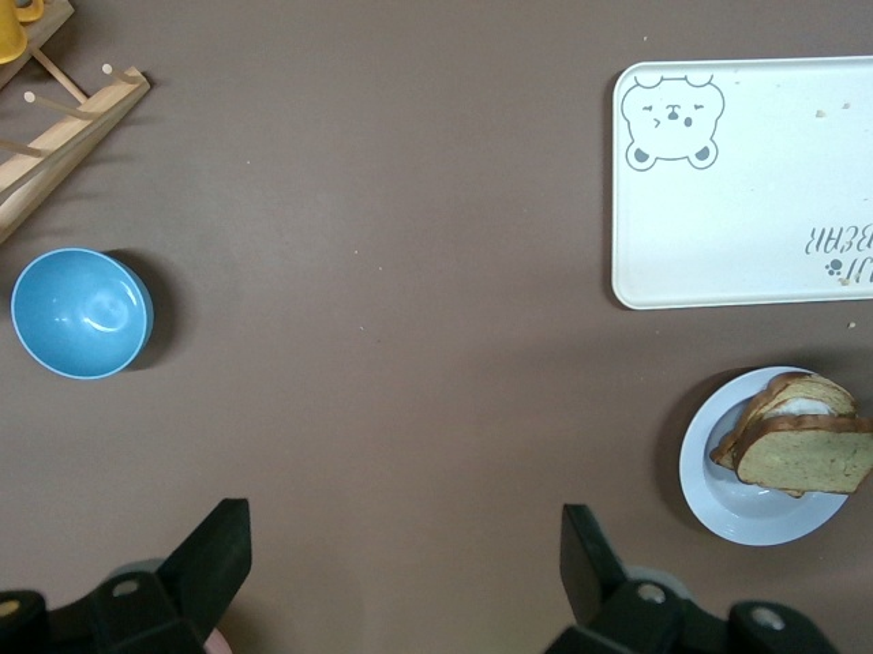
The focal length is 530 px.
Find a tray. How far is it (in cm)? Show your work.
Location: (744, 180)
Endpoints: (742, 61), (742, 304)
Apparent size = 304 − 61 = 243 px
Physical size ≈ 26.7 cm
Depth = focal length × physical size / apparent size = 530 × 26.7 / 243 = 58.2 cm
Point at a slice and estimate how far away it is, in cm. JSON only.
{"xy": [786, 453], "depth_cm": 57.3}
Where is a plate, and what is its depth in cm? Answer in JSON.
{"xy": [746, 514], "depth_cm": 63.2}
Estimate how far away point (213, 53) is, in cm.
54.9
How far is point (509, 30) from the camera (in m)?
0.56
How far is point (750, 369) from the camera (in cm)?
63.0
